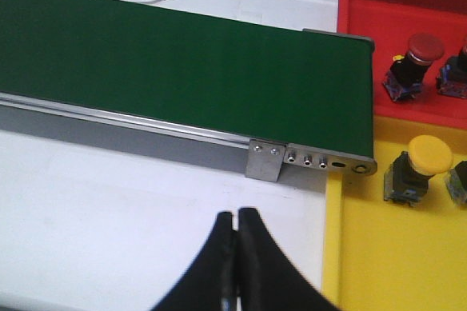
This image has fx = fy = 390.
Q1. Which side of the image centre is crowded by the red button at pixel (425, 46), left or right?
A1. Right.

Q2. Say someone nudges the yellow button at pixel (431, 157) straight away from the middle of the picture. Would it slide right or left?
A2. Right.

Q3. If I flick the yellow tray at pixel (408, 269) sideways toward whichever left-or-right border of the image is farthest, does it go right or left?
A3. Left.

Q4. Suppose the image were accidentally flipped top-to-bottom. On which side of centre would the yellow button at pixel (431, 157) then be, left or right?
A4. Right.

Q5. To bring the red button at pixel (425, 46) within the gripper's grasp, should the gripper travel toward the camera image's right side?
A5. Yes.

